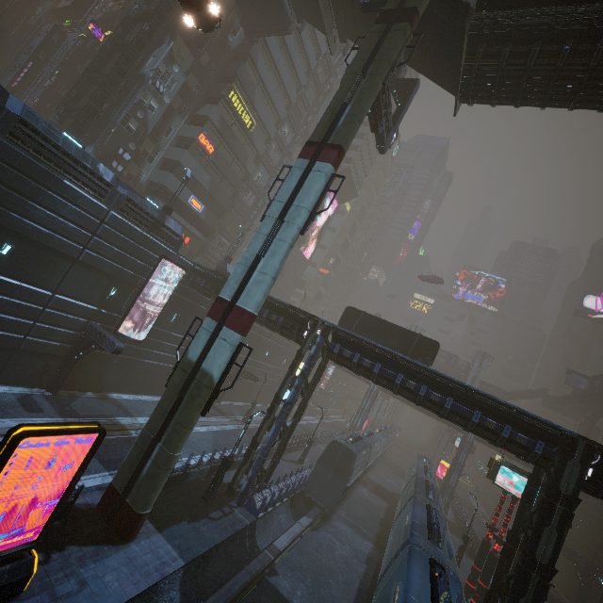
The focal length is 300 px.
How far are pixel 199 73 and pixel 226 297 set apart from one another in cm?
3205

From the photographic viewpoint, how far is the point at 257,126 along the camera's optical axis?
3869 cm

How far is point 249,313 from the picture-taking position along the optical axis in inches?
517

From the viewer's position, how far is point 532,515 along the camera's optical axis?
14.1m

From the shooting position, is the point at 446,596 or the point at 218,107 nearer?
the point at 446,596

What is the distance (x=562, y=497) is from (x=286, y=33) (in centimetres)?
4231

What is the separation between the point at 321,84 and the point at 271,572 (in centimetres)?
6091

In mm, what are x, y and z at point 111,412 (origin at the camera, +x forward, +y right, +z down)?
(20828, -13115, 7648)

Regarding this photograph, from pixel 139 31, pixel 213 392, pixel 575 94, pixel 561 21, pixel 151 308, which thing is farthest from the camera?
pixel 139 31

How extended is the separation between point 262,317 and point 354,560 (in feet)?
58.5

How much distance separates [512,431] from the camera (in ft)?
47.4

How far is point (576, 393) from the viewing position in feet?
160

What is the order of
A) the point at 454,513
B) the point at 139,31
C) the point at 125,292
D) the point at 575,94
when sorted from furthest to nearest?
the point at 454,513 → the point at 139,31 → the point at 125,292 → the point at 575,94

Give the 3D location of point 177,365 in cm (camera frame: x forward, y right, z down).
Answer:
(1388, -570, 293)

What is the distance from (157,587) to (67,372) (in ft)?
46.6

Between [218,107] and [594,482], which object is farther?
[218,107]

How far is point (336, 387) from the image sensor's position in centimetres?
7756

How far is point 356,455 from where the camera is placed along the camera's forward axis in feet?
86.2

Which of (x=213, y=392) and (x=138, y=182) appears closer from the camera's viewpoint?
(x=213, y=392)

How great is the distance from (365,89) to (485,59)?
739 cm

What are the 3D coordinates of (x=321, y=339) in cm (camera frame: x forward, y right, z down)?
(1938, 130, 245)

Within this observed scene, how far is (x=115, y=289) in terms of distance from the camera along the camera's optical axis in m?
20.8

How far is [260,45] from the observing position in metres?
34.8
